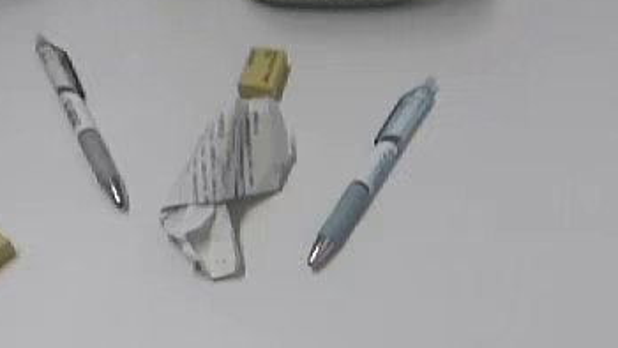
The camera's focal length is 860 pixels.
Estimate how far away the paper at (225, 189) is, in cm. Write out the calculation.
Physical size ≈ 8.9 cm
Edges: (191, 260), (269, 100)
Apparent size = √((269 - 191)² + (260 - 100)²) = 178 px
Distance from the camera = focal length × physical size / apparent size = 860 × 8.9 / 178 = 43.0 cm
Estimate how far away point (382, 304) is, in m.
0.397
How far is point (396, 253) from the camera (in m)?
0.414
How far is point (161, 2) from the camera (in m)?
0.530
